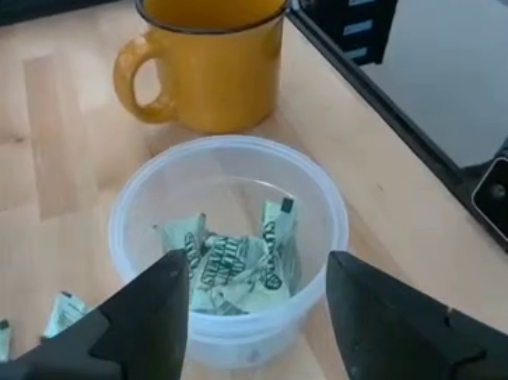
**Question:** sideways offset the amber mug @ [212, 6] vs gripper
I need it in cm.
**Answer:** Left: 1.6 cm

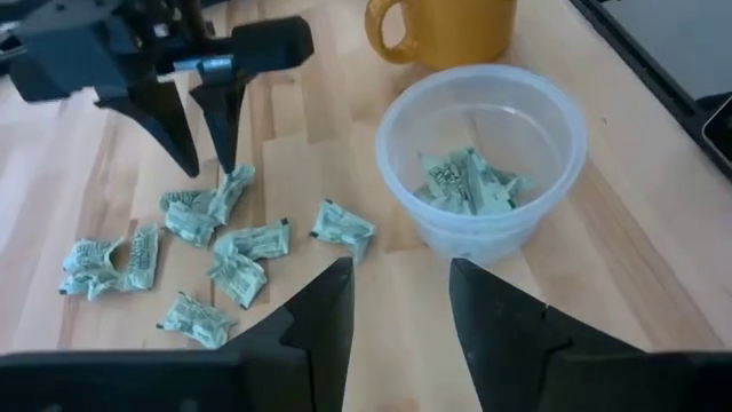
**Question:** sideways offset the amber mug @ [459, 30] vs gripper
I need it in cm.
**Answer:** Right: 6.2 cm

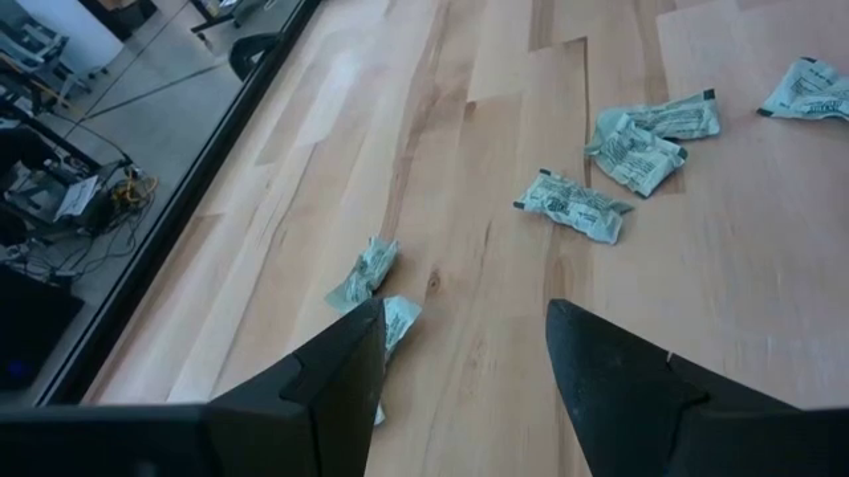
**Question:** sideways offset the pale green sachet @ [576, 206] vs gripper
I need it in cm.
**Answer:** Right: 6.4 cm

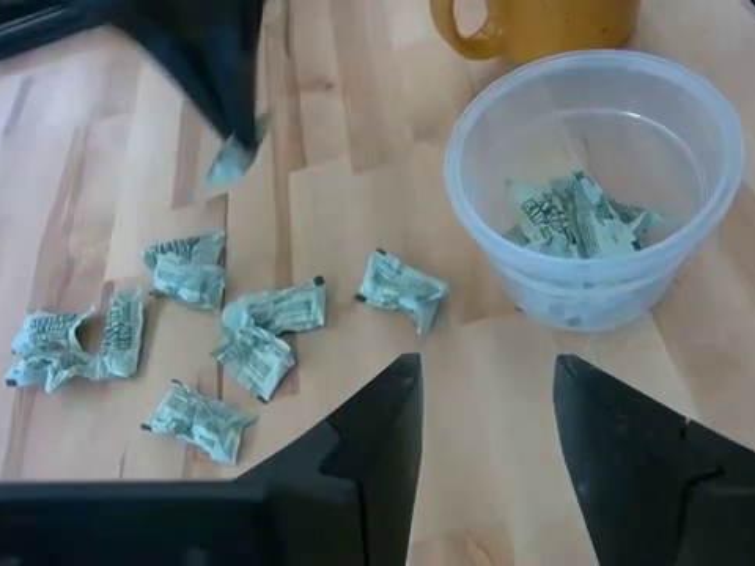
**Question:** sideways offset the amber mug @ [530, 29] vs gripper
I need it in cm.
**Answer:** Right: 4.2 cm

